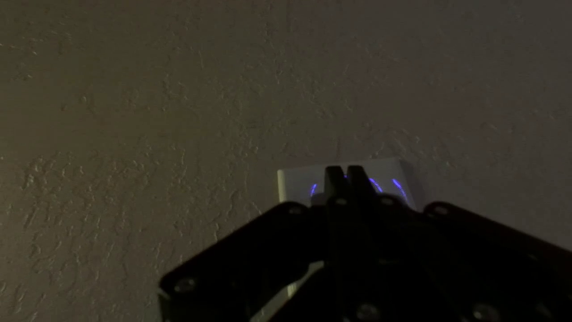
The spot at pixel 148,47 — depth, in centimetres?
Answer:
I'd say 30.3 centimetres.
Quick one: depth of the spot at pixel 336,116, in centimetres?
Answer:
The camera is 24.3 centimetres from the spot at pixel 336,116.
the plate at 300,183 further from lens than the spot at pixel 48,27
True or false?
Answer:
False
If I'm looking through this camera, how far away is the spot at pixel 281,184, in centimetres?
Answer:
21.0 centimetres or so.
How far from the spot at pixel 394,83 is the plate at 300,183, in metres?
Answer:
Roughly 0.119 metres in a straight line.
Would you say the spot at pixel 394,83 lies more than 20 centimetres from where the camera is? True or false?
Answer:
True
